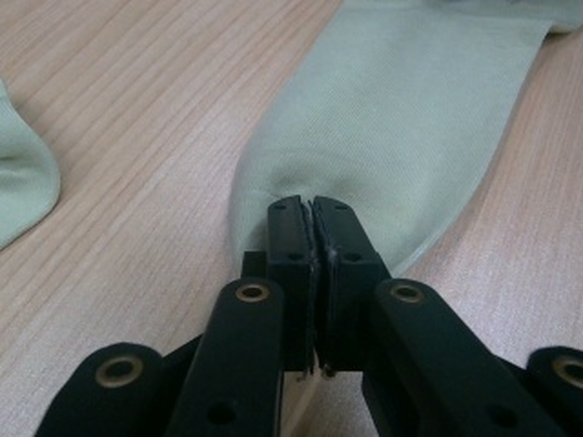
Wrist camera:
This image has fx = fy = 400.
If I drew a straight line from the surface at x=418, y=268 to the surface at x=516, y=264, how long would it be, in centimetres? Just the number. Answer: 3.4
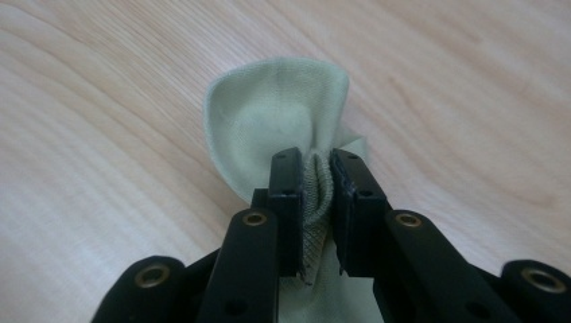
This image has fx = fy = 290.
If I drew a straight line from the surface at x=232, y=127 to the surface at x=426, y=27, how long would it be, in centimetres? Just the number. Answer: 13.5
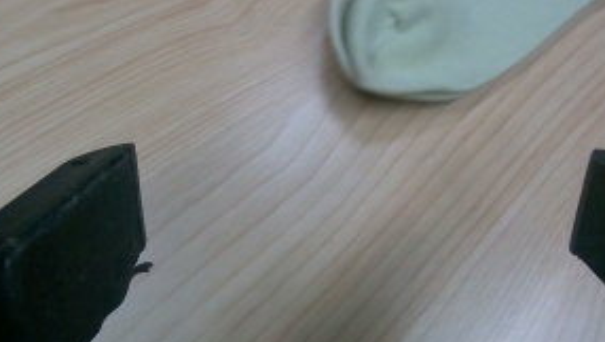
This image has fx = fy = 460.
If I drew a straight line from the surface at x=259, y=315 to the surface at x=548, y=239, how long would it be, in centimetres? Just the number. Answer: 9.8
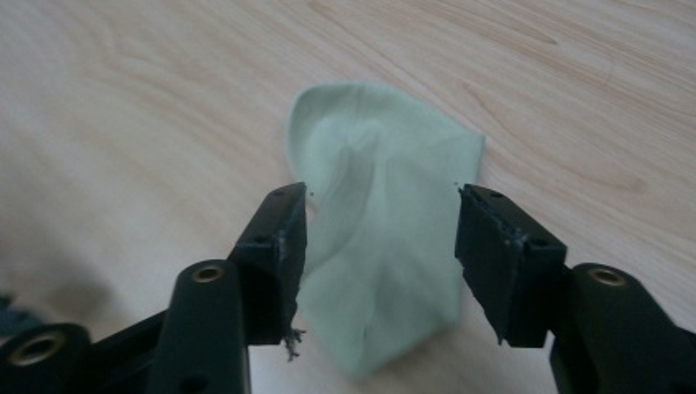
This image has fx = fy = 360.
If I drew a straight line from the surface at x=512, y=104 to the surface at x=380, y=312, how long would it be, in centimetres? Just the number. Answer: 13.0
